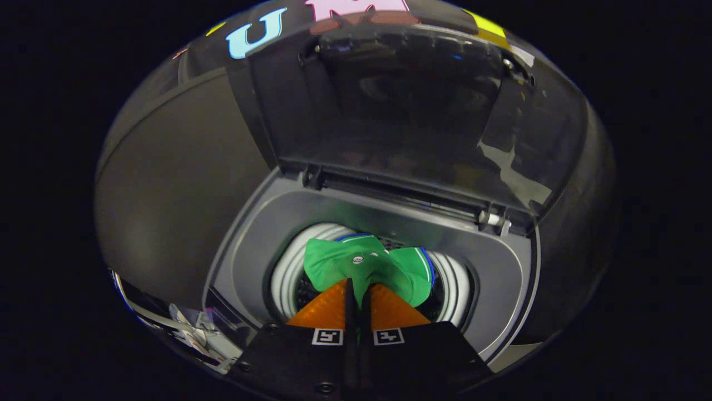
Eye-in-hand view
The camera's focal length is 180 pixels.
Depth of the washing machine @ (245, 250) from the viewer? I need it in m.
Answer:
Maybe 0.193 m.
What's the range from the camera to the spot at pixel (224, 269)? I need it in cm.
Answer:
I'd estimate 16.3 cm.
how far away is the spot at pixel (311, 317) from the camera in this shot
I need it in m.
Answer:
The camera is 0.083 m from the spot at pixel (311, 317).
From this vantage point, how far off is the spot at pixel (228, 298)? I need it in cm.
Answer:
Roughly 13.9 cm.
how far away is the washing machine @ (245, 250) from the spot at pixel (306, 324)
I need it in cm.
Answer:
roughly 17.2 cm
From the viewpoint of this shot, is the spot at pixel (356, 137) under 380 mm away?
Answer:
Yes.
